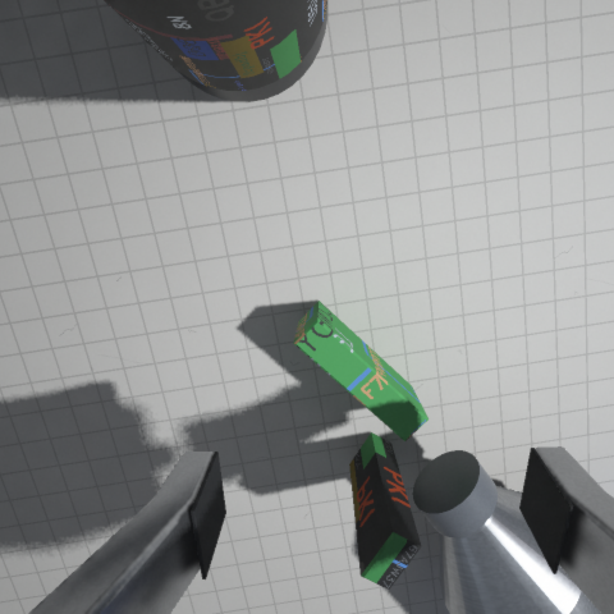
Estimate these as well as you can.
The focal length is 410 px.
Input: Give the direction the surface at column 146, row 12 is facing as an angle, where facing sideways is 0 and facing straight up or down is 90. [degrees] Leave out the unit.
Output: 0
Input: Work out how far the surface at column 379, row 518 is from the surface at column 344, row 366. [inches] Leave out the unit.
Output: 2.1
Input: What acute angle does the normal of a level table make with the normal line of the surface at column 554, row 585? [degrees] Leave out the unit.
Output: 40
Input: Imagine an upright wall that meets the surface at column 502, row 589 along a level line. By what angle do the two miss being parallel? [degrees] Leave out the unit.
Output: 57
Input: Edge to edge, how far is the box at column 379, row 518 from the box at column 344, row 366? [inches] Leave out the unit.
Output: 0.6
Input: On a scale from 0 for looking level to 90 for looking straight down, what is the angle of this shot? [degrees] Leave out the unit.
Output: 77
